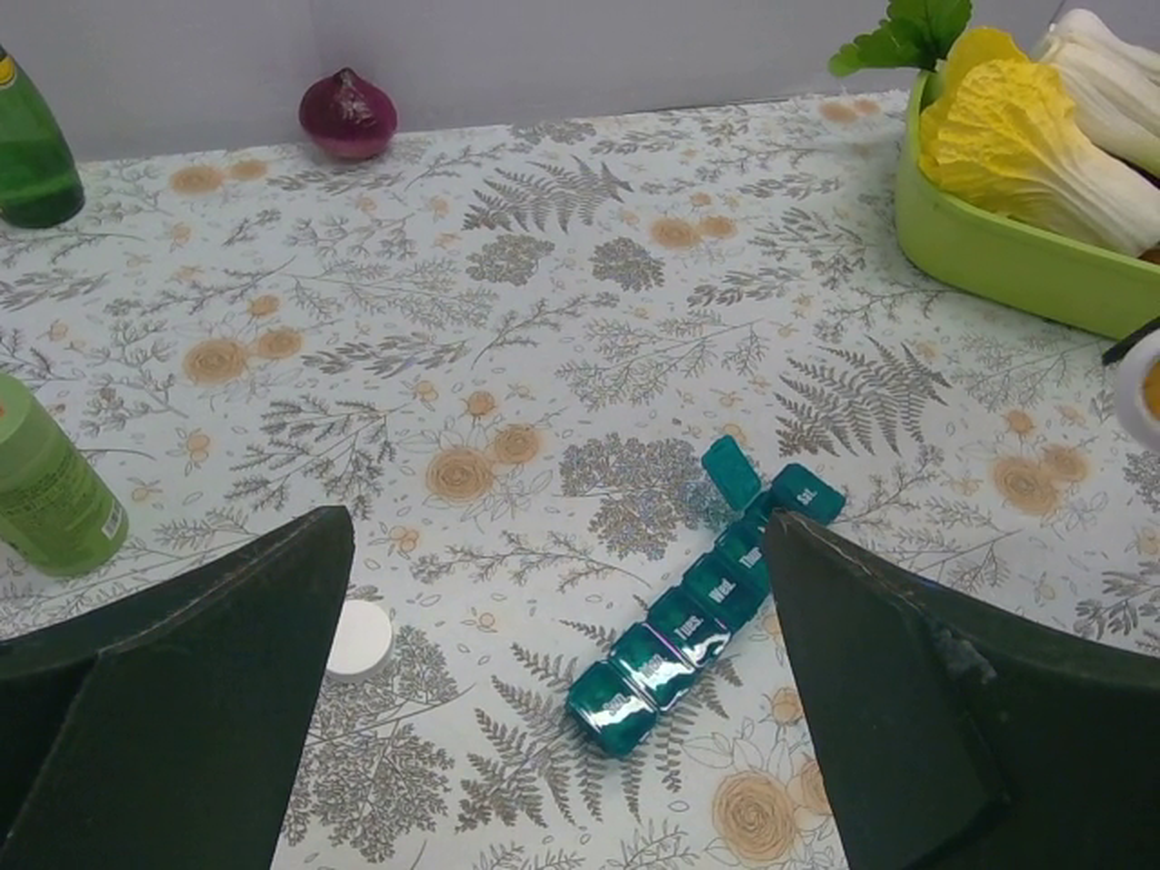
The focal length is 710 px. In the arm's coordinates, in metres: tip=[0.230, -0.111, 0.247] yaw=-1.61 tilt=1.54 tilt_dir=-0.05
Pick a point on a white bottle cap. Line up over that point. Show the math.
White bottle cap: pixel (365, 633)
Where the gripper would land: (504, 781)
Error right in the picture ≈ -0.074 m
Error up in the picture ≈ 0.063 m
Picture right, in the arm's axes = (cos(yaw), sin(yaw)) = (cos(-1.61), sin(-1.61)) = (-0.039, -0.999)
Picture up, in the arm's axes = (-sin(yaw), cos(yaw)) = (0.999, -0.039)
Move = error right × picture right + error up × picture up = -0.074 × (-0.039, -0.999) + 0.063 × (0.999, -0.039) = (0.066, 0.071) m
Target = tip + move = (0.230, -0.111) + (0.066, 0.071) = (0.296, -0.040) m
Distance to move = √(0.066² + 0.071²) = 0.097 m
Lined up before the move (within 0.02 m)? 0.097 ≥ 0.02, so no
